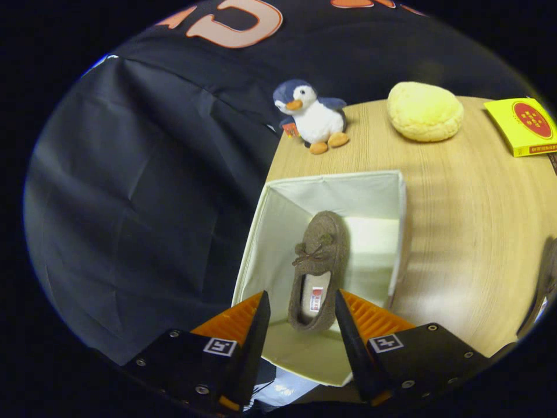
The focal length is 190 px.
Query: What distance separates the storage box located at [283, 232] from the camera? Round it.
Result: 30 cm
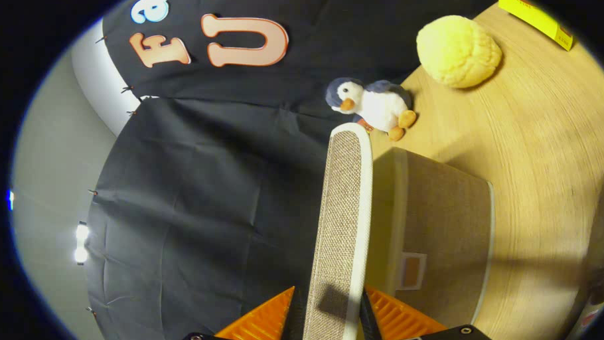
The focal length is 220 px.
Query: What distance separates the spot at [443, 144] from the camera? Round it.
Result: 35 cm
